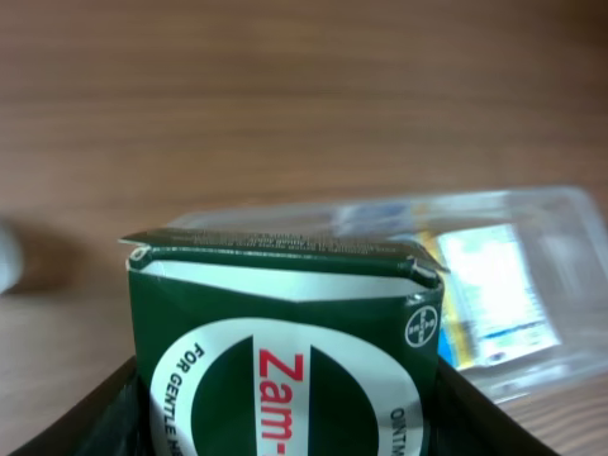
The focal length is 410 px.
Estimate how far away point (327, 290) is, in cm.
6.8
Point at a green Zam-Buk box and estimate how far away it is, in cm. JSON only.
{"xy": [286, 322], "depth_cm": 7.0}
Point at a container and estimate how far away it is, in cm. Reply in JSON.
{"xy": [549, 255], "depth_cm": 41.3}
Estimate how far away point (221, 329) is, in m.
0.072
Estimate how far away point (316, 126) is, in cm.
38.7
